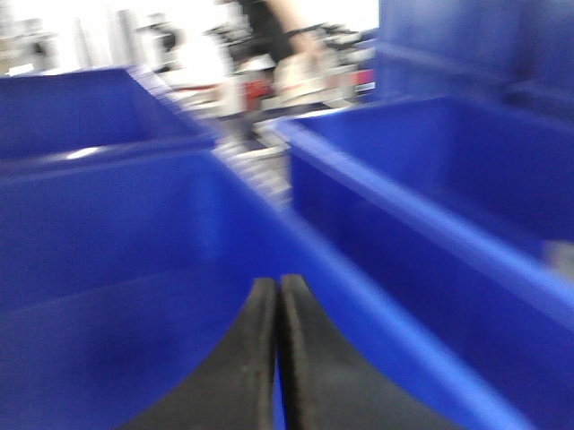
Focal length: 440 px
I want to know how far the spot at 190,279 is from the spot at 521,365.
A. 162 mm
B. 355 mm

B

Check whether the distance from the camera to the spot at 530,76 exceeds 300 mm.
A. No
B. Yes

B

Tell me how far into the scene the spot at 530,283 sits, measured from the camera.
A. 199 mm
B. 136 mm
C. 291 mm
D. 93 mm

C

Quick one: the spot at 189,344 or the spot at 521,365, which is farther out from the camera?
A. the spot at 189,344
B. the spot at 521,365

A

